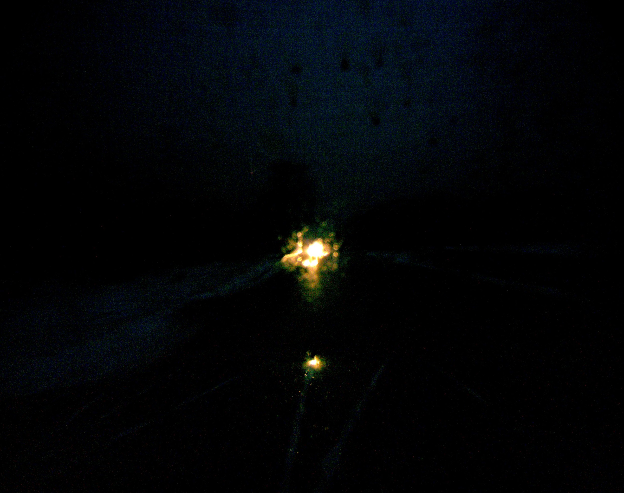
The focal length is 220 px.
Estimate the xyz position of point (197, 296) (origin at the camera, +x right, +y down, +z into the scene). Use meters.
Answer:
(-4.54, 1.84, 8.59)

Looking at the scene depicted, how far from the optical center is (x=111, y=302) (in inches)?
355

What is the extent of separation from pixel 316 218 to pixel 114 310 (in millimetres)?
31815

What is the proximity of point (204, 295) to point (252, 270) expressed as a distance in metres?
8.14

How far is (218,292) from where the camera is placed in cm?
911

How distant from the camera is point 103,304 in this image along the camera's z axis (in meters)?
8.75

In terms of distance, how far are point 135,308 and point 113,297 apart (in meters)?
3.80

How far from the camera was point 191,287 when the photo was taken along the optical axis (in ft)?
36.9

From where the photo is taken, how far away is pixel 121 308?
25.9 feet

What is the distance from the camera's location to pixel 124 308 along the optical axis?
307 inches

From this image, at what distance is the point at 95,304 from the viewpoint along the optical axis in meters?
8.78

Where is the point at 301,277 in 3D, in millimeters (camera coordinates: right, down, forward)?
(-651, 1503, 11651)

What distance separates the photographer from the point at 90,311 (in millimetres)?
7823

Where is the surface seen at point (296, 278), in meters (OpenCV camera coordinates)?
(-0.85, 1.51, 11.12)

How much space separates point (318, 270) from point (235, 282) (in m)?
5.07

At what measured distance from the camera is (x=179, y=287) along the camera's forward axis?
11853 mm
